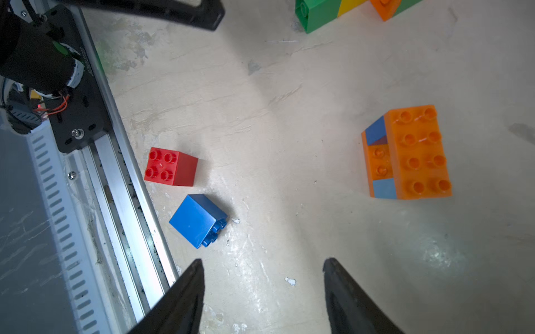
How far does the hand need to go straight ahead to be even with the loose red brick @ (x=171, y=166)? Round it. 10 centimeters
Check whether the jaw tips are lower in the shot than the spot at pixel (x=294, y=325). no
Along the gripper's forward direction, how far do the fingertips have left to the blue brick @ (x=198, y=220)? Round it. 8 centimeters
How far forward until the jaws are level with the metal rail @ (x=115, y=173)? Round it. 14 centimeters
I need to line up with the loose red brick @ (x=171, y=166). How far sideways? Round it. 9 centimeters left
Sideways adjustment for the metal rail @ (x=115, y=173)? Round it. 19 centimeters left
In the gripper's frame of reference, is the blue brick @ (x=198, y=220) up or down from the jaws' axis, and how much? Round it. 4 centimeters down
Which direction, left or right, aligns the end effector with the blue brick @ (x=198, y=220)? left
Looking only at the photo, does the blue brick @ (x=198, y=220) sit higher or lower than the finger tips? higher
